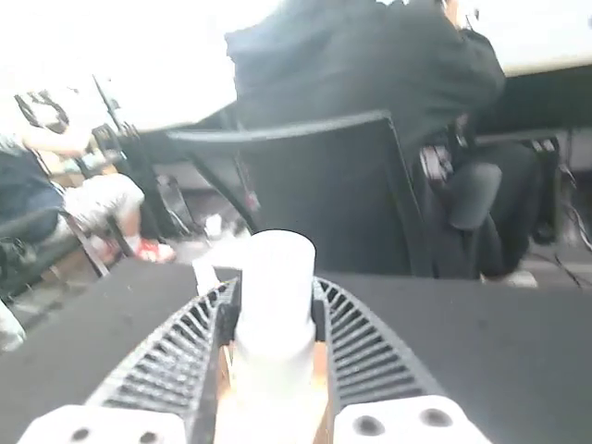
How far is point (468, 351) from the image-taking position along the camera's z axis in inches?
15.54

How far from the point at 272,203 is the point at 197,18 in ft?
5.429

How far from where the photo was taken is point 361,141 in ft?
1.922

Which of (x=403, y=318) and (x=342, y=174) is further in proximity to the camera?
(x=342, y=174)

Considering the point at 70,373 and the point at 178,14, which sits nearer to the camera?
the point at 70,373

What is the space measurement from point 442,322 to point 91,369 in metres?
0.428

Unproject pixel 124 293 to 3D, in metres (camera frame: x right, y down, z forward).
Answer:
(-0.258, 0.117, 0.657)

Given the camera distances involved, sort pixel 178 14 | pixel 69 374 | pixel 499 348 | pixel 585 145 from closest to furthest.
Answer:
pixel 499 348, pixel 69 374, pixel 585 145, pixel 178 14

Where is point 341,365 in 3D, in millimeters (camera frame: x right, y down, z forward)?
(12, 33, 93)

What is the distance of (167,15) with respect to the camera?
2.058 m

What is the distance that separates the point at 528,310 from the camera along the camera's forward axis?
414mm

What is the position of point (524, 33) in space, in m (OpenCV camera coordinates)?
(0.765, -0.603, 1.365)

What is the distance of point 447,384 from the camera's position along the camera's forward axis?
14.66 inches

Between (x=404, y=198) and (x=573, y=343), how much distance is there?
11.57 inches

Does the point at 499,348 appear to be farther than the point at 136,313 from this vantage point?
No

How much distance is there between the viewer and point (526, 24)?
1.353 meters

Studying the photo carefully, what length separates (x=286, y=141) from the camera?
24.71 inches

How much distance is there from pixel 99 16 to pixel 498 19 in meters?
1.834

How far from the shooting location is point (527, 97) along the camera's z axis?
1341mm

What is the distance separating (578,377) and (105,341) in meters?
0.538

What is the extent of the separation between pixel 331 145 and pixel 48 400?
19.27 inches

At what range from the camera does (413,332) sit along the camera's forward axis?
16.97 inches

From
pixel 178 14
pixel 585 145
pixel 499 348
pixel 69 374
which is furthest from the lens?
pixel 178 14
